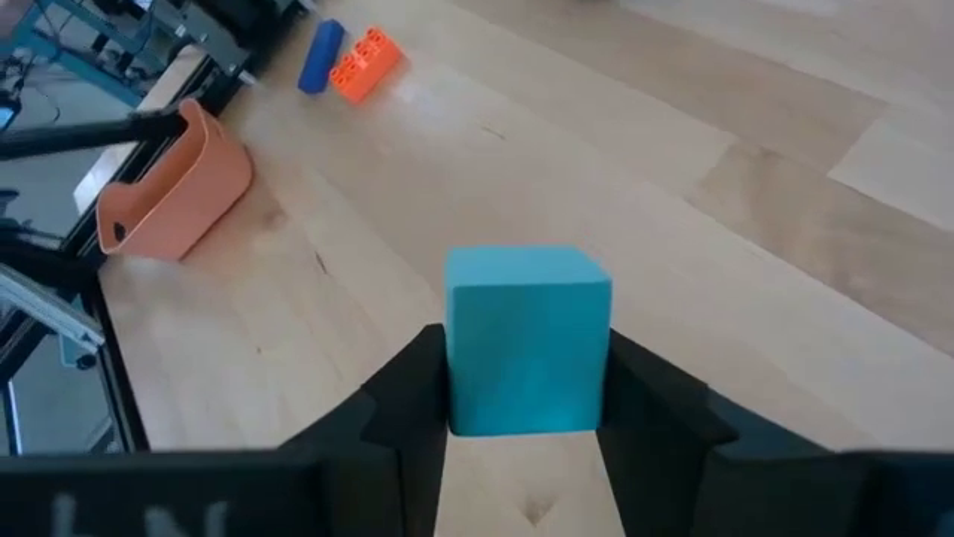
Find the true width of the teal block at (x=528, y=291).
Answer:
0.029 meters
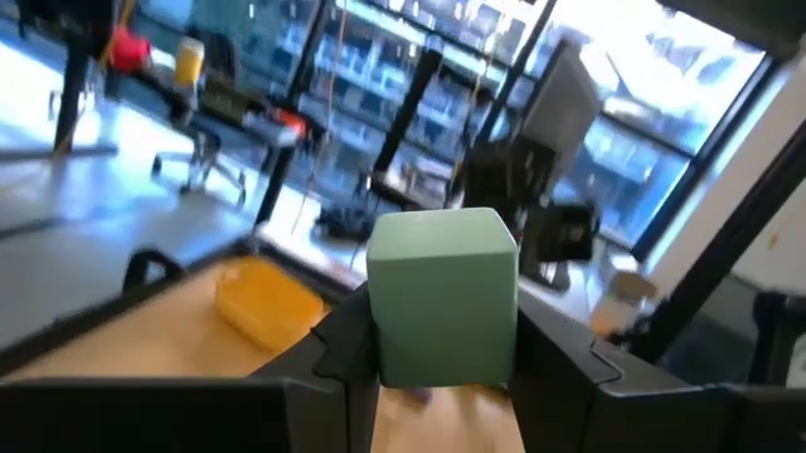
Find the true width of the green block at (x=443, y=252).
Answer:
0.028 meters
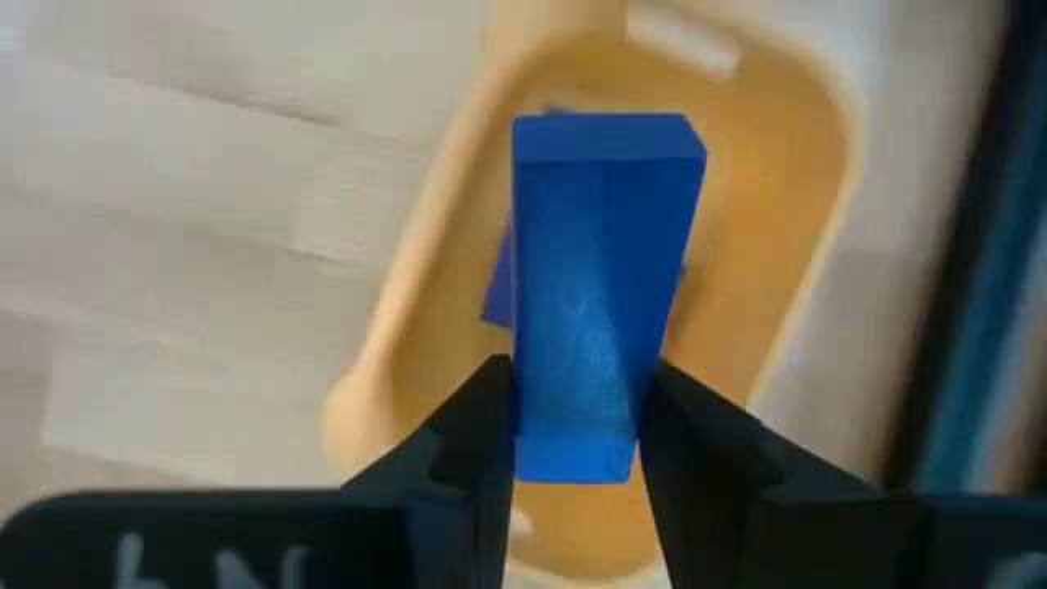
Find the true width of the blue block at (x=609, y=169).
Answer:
0.023 meters
